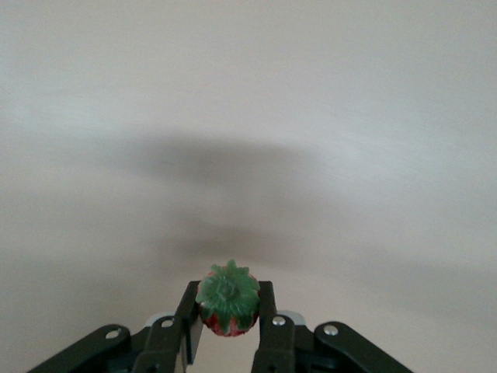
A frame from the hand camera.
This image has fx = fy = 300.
Edge to edge, how wide is the strawberry in cm? Tell me briefly. My estimate is 2.9 cm.
Find the distance between the strawberry and the camera. Answer in cm. Tell me briefly. Somewhere near 13.0 cm.
